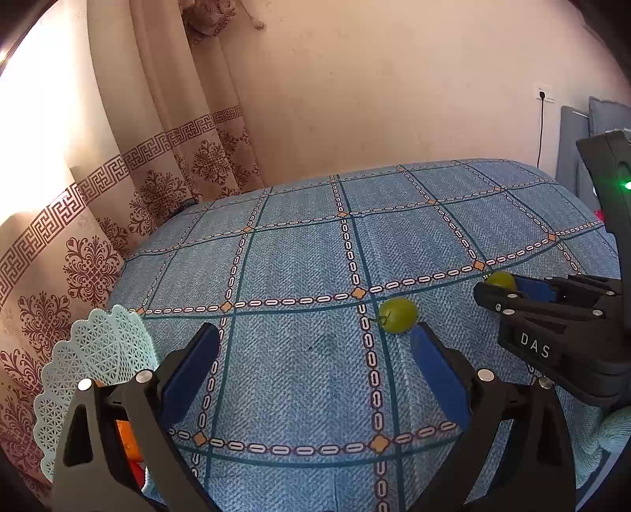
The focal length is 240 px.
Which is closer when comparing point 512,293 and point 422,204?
point 512,293

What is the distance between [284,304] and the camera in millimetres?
216

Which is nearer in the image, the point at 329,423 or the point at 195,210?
the point at 329,423

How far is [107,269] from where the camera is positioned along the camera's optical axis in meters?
0.306

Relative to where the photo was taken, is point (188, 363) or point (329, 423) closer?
point (188, 363)

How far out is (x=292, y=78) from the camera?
76.2 cm

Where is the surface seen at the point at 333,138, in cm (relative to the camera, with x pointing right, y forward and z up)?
(8.6, 91.6, 49.8)

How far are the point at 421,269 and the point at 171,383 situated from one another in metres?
0.215

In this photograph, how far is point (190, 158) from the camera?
59.2cm

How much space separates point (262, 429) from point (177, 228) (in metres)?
0.373

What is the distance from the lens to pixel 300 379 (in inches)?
6.34

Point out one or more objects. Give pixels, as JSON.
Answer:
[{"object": "patterned curtain", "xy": [79, 236]}, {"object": "mint-green lattice basket", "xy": [94, 366]}]

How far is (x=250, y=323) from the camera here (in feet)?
0.669

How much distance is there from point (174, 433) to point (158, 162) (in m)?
0.529

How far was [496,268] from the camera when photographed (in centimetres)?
19.1

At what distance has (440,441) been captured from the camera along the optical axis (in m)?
0.104

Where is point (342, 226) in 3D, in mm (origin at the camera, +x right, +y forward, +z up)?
(35, 289, 39)

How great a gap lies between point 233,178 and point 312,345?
637 millimetres
